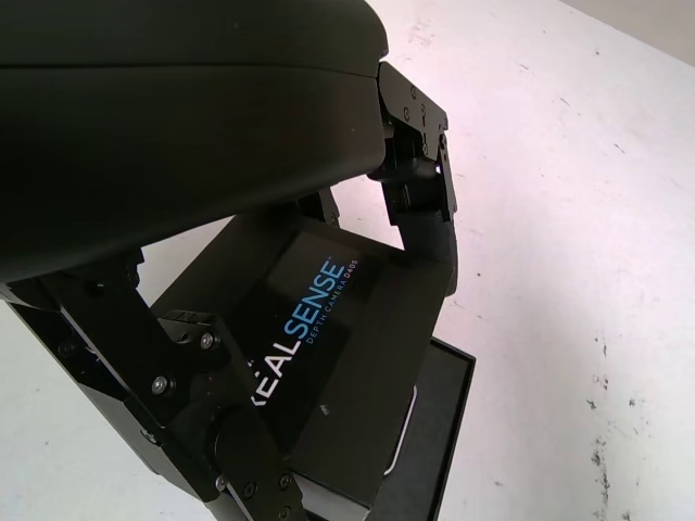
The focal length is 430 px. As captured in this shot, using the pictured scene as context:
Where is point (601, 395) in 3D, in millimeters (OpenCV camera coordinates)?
(175, 96, 290)

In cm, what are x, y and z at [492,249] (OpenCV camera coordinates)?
(10.9, -0.6, 31.8)

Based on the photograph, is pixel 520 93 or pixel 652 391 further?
pixel 520 93

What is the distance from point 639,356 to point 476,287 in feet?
0.46

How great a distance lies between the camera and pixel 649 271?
36.0 centimetres

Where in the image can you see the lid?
(326, 326)

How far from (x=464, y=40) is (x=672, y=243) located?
0.28 m

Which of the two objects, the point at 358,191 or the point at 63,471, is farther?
the point at 358,191

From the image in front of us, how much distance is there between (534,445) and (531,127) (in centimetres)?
28.7

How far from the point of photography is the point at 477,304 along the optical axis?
291mm

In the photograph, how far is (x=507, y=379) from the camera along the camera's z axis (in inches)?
10.68

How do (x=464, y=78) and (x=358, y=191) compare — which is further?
(x=464, y=78)

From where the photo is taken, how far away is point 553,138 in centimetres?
40.6

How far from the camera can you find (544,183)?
37.3 centimetres

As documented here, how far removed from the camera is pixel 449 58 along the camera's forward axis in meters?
0.41

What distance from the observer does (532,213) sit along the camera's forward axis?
13.81 inches

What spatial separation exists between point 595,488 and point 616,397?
67mm

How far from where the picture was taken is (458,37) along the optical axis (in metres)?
0.44
